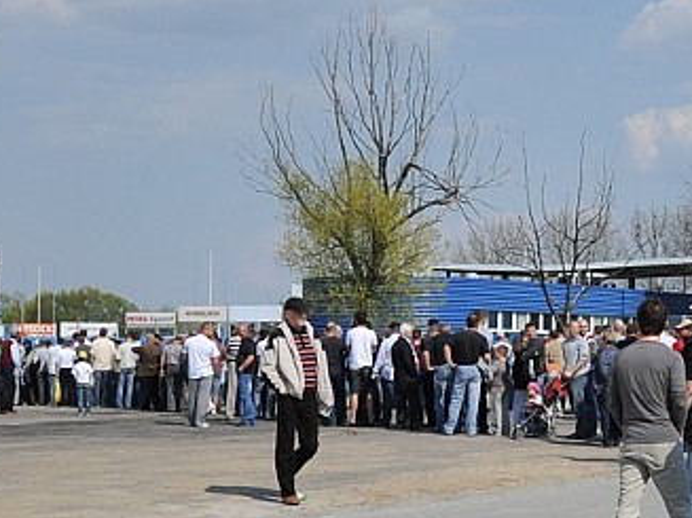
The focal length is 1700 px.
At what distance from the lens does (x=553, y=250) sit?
66420mm

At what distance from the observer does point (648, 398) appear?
10954mm

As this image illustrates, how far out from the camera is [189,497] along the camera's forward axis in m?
16.7

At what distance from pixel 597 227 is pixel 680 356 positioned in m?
49.2

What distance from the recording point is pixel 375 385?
28.4 meters

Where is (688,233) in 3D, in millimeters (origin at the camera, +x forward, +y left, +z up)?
(70103, -14227, 1051)

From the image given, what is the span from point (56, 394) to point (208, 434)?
13.8 m

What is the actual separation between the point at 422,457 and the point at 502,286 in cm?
3445

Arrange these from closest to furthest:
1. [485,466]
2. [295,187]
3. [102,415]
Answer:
[485,466] → [102,415] → [295,187]

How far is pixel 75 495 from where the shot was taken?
55.6 ft

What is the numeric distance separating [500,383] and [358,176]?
2366cm

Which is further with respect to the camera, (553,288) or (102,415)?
(553,288)

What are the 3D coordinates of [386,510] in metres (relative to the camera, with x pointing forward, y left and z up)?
(15.96, -0.38, -2.36)

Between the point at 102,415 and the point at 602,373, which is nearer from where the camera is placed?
the point at 602,373

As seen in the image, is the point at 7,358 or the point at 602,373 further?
the point at 7,358

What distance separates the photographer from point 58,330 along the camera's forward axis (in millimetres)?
54694

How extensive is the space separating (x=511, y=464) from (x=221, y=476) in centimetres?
390

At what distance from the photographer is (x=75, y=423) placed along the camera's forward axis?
31248 millimetres

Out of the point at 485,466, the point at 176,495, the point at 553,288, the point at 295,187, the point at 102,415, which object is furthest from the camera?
the point at 553,288

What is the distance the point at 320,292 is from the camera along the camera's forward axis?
5056 centimetres

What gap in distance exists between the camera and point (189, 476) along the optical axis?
18983 mm

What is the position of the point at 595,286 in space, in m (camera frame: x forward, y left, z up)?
(59.39, -8.75, -0.97)

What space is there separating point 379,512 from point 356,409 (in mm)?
12629
